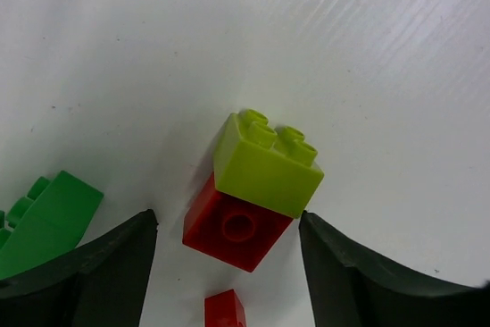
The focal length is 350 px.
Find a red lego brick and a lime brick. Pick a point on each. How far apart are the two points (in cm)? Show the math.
Red lego brick: pixel (226, 324), depth ≈ 16.1 cm
Lime brick: pixel (266, 168), depth ≈ 11.4 cm
Gap in the image plane ≈ 7.2 cm
Depth gap = 16.1 - 11.4 = 4.7 cm
Total distance = sqrt(gap in the image plane^2 + depth gap^2) = sqrt(7.2^2 + 4.7^2) = 8.6 cm
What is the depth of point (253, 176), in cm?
11.4
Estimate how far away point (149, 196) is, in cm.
14.7
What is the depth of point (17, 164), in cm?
13.5
